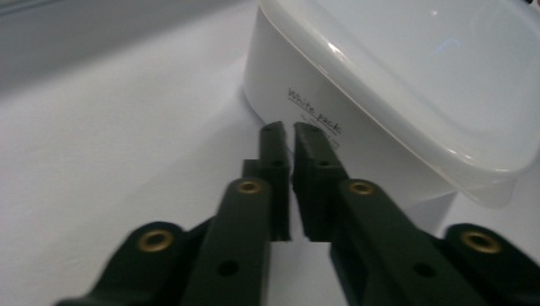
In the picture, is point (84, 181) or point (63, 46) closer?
point (84, 181)

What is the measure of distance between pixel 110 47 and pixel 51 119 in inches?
1.86

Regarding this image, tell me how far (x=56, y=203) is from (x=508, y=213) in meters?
0.23

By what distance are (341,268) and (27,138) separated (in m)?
0.13

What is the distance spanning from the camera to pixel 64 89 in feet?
0.40

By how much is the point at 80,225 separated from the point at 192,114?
65 mm

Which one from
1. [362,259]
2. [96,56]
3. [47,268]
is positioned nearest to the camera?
[362,259]

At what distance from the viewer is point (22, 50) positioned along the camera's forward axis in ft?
0.41

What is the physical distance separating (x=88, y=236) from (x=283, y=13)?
10.5 cm

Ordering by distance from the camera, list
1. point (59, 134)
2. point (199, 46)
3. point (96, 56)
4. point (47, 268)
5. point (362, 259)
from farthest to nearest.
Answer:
point (199, 46) > point (96, 56) > point (59, 134) > point (47, 268) > point (362, 259)

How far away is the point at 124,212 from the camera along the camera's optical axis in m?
0.11

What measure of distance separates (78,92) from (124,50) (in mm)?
33

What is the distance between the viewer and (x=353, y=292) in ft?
0.21

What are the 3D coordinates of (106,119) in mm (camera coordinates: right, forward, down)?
(-73, 122, -15)

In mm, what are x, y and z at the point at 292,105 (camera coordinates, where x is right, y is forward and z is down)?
(9, 107, -19)

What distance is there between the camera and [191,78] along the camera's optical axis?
0.473 feet

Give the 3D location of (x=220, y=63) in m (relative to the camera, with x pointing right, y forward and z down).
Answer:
(-0.027, 0.154, -0.050)

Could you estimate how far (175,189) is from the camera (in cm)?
11.6

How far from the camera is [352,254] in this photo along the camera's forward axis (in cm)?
6.6

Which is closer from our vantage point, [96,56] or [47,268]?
[47,268]

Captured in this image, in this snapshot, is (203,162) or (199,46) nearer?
(203,162)

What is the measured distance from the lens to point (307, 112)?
0.340 feet

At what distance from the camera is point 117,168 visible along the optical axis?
0.372 feet
